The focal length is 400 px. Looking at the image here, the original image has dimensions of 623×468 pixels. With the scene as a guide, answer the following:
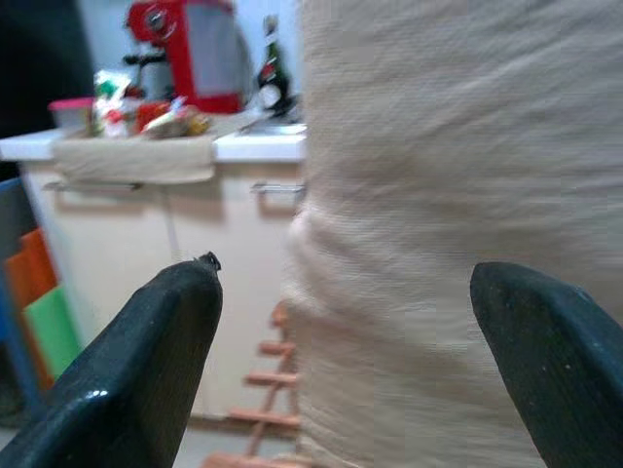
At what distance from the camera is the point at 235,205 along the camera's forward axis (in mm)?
792

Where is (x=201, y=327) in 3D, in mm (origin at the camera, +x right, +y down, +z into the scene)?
(-25, 20, 86)

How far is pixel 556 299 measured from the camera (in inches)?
2.90

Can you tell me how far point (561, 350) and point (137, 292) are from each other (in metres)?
0.08

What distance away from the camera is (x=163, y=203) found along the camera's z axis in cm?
81.8

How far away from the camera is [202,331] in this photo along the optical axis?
0.09 metres

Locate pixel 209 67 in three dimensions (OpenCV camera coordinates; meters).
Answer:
(-0.249, -0.392, 0.935)

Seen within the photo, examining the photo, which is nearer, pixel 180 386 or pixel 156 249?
pixel 180 386

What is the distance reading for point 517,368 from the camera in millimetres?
82

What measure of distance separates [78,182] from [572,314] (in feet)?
3.09

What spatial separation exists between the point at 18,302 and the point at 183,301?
40.62 inches

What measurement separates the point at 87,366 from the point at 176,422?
0.075 ft

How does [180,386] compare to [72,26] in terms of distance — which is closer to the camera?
[180,386]

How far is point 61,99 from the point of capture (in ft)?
3.09

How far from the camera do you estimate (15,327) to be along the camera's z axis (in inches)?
34.63

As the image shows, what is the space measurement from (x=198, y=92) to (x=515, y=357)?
0.96 meters

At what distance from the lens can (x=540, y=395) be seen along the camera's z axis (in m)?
0.07

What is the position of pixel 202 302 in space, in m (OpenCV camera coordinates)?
(-0.024, 0.015, 0.085)

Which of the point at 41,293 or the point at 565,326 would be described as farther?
the point at 41,293

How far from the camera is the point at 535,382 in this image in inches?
2.98

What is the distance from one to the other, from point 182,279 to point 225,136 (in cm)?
72.9
